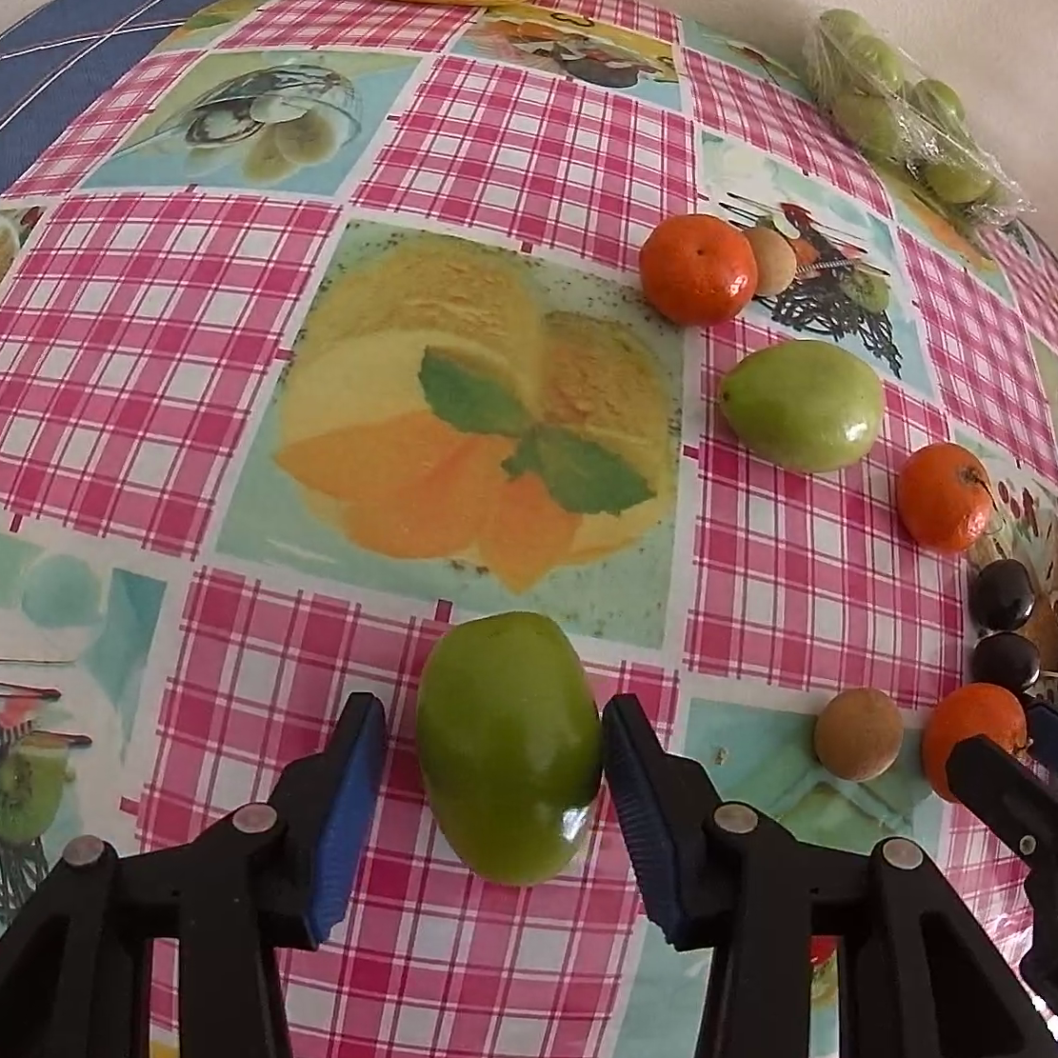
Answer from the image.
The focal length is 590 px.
Query: Would the green fruit make it through a 0.75 inches-wide passage?
Result: no
Query: Find the depth of the green fruit.
Result: roughly 3.9 inches
